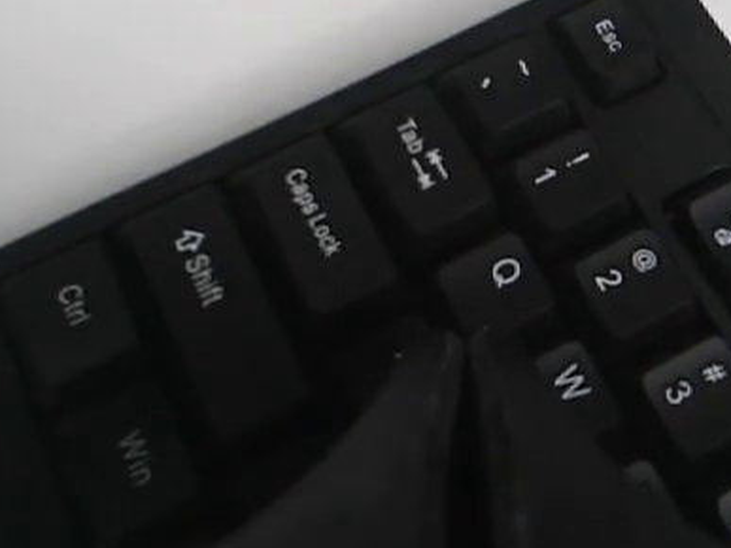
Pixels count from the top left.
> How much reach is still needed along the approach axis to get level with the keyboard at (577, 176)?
Still 3.7 cm.
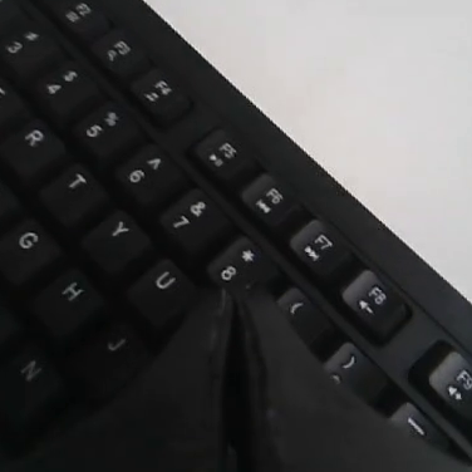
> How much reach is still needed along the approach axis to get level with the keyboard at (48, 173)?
Still 6.0 cm.
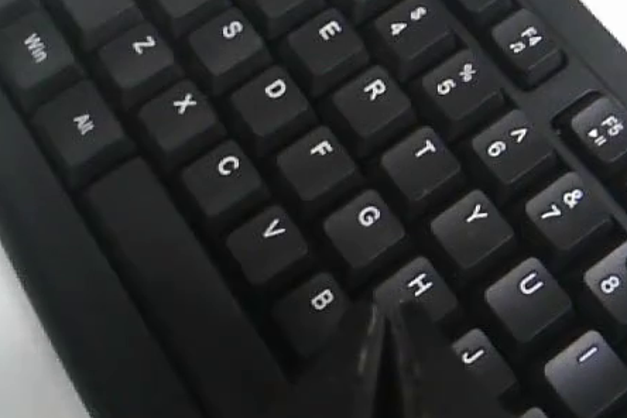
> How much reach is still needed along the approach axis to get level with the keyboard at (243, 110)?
Still 5.6 cm.
